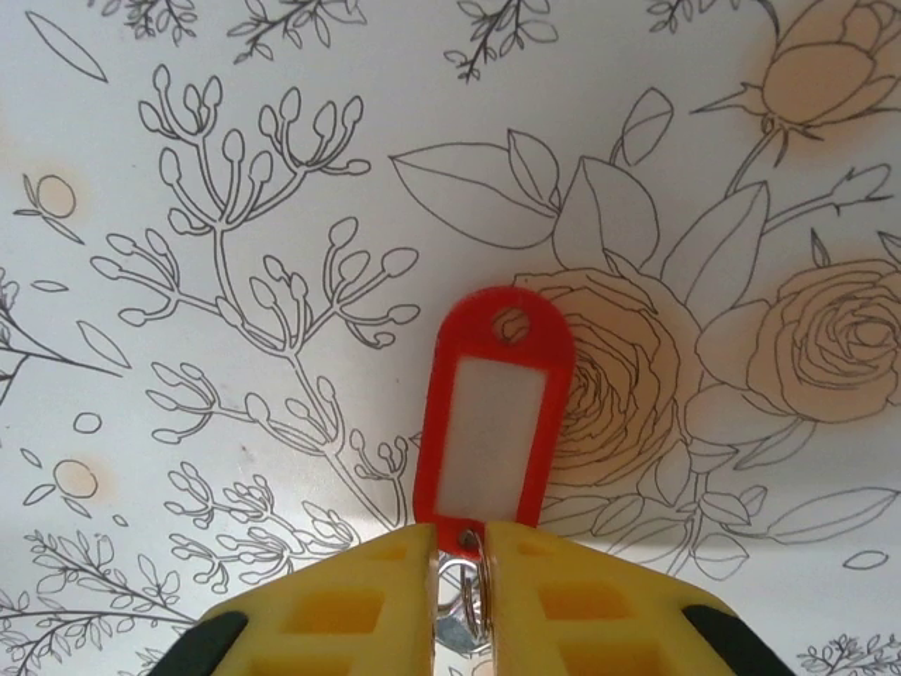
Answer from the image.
is the claw on the left of the printed rose near x=637, y=376? True or false?
Answer: True
Horizontal direction for moving the printed rose near x=637, y=376 to the red-tagged key near x=499, y=387? (left/right)
Answer: Left
Which vertical direction in the image takes the gripper toward the red-tagged key near x=499, y=387, down or up?
Answer: Up
Which vertical image direction gets the gripper out of the way of the printed rose near x=637, y=376?
Answer: Down
